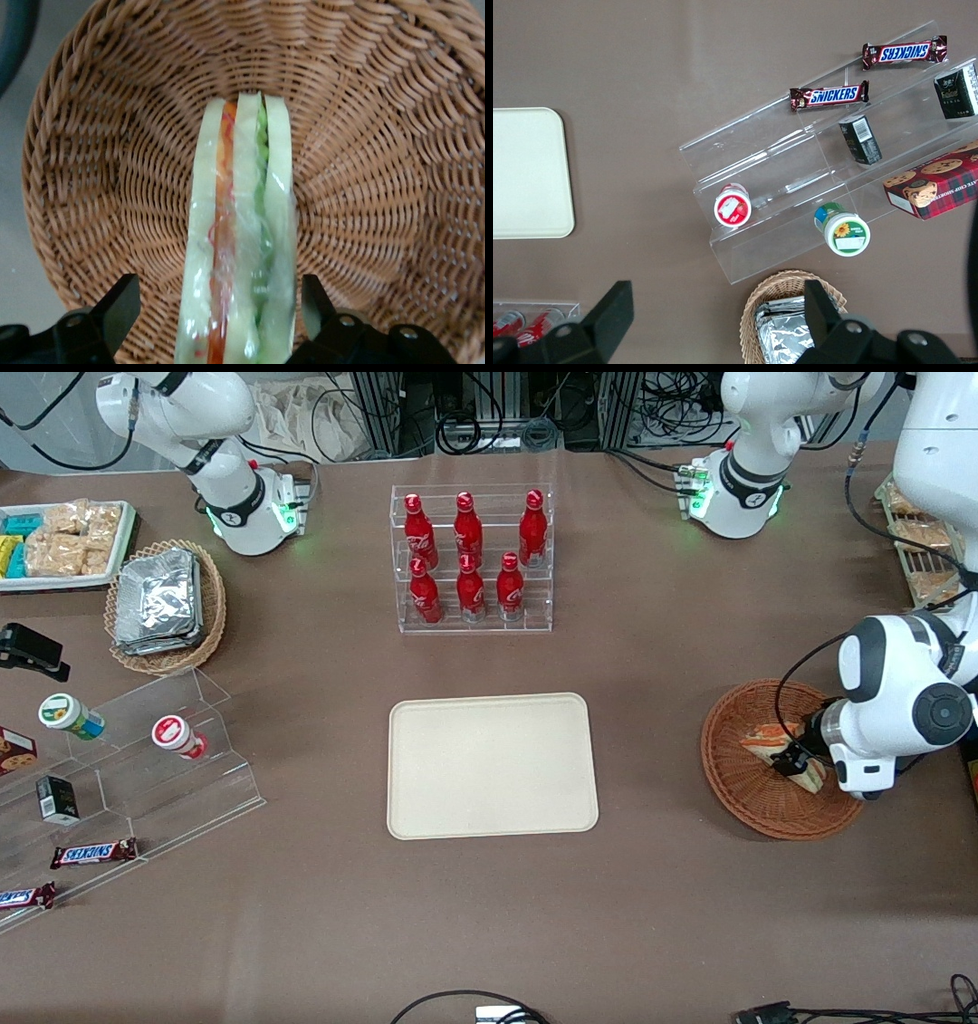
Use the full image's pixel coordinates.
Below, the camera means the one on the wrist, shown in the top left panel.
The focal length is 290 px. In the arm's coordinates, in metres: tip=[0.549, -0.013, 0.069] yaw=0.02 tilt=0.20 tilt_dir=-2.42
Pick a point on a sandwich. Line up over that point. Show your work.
Sandwich: pixel (238, 243)
Going straight down, the gripper lands at: (222, 279)
Error right in the picture ~ 0.014 m
Error up in the picture ~ 0.036 m
Picture right, in the arm's axes = (cos(yaw), sin(yaw)) = (cos(0.02), sin(0.02)) = (1.000, 0.020)
Picture up, in the arm's axes = (-sin(yaw), cos(yaw)) = (-0.020, 1.000)
Move = error right * picture right + error up * picture up = 0.014 * (1.000, 0.020) + 0.036 * (-0.020, 1.000) = (0.013, 0.036) m
Target = tip + move = (0.549, -0.013) + (0.013, 0.036) = (0.562, 0.023) m
Length of the move = sqrt(0.013**2 + 0.036**2) = 0.038 m
Already lined up (within 0.02 m)? 0.038 >= 0.02, so no
